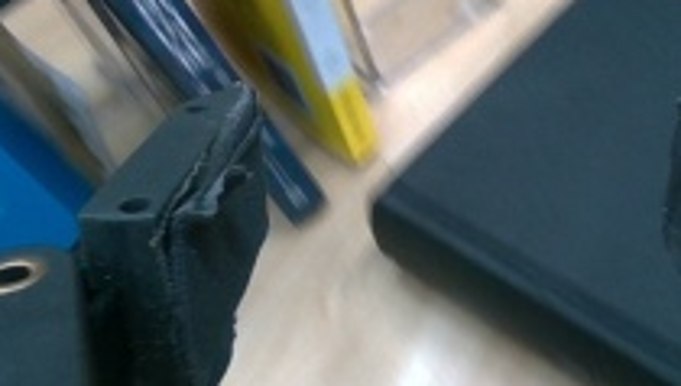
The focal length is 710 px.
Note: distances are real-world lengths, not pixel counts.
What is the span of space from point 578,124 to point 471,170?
3.7cm

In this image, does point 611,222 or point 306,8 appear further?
point 306,8

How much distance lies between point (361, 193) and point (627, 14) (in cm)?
12.0

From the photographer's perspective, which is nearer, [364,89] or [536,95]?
[536,95]

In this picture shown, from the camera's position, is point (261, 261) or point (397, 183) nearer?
point (397, 183)

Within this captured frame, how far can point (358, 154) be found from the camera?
27.6cm

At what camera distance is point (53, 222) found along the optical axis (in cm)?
21.1

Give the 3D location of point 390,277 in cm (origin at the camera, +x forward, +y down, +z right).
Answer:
(24.9, 2.9, 1.8)

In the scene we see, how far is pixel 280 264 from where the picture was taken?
267mm

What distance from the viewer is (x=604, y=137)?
210 mm

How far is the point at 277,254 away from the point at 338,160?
1.86 inches

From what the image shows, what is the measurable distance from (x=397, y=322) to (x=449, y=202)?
48mm

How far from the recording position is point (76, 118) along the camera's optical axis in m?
0.323

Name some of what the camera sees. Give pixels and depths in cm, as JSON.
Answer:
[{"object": "black book", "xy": [595, 131], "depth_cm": 21.3}]

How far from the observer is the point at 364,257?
25.7 centimetres

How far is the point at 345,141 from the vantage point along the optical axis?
10.57 inches

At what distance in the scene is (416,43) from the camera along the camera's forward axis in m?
0.318

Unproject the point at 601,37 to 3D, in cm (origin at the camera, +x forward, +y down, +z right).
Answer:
(23.7, -5.5, 9.2)
